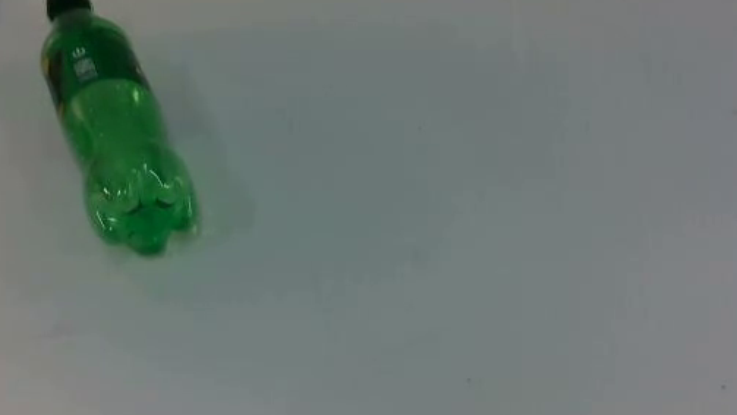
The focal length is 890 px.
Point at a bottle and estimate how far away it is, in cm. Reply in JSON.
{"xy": [139, 191], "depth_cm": 49.9}
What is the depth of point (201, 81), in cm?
63.2
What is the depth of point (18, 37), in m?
0.671
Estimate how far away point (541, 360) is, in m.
0.471
